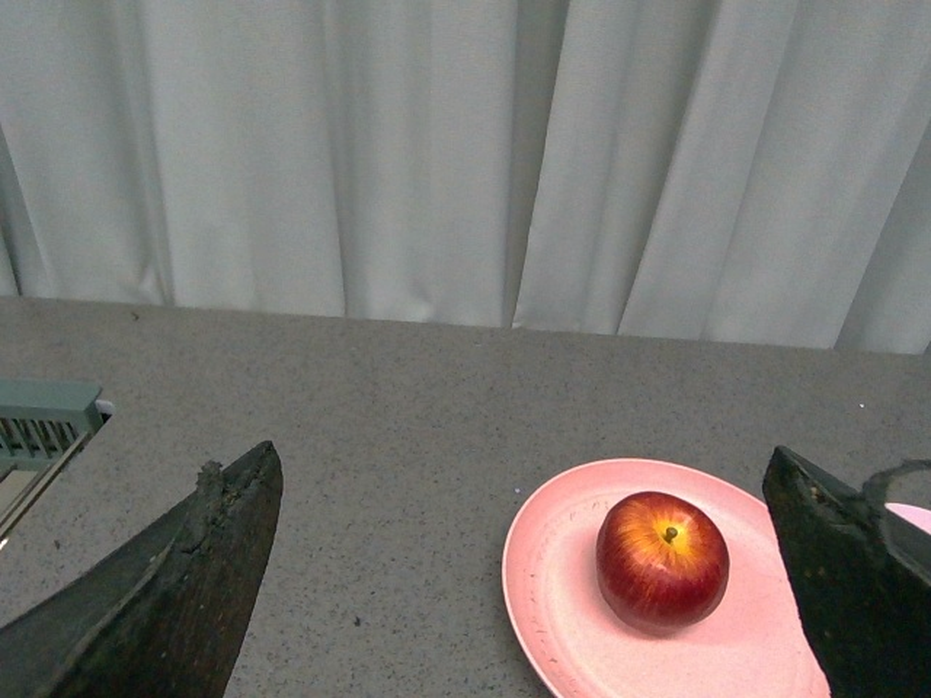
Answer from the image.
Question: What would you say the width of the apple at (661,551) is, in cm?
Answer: Roughly 7.7 cm

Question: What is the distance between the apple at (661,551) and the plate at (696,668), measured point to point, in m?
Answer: Roughly 0.081 m

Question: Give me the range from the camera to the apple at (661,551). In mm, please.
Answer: Roughly 340 mm

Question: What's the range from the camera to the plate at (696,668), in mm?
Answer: Roughly 352 mm

